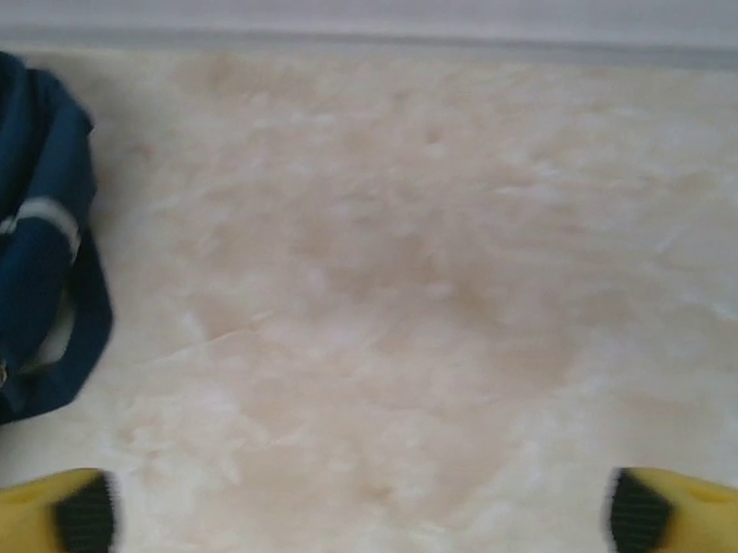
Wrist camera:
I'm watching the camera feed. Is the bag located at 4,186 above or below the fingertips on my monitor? above
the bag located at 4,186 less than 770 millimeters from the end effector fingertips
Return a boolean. true
